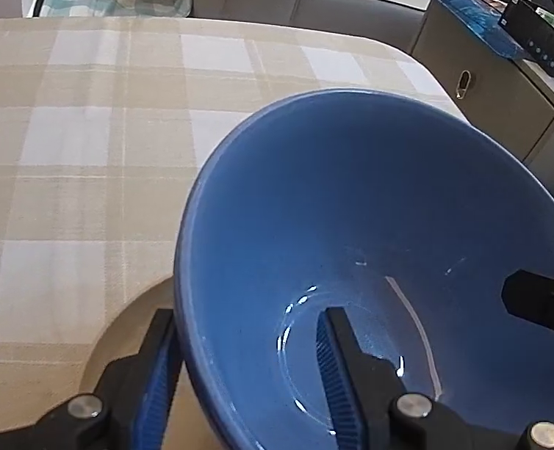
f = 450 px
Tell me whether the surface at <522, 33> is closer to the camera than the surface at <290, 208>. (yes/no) no
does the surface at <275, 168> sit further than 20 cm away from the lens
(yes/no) no
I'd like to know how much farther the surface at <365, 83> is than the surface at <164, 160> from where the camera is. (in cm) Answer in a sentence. From the camera, the surface at <365, 83> is more distant than the surface at <164, 160> by 16.7 cm.
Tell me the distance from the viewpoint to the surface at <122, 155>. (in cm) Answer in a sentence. The surface at <122, 155> is at a depth of 34.8 cm.
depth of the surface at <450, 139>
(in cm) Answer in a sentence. The distance from the camera to the surface at <450, 139> is 18.6 cm.
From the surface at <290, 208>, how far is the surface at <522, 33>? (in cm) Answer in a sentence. Taking depth into account, the surface at <290, 208> and the surface at <522, 33> are 77.4 cm apart.
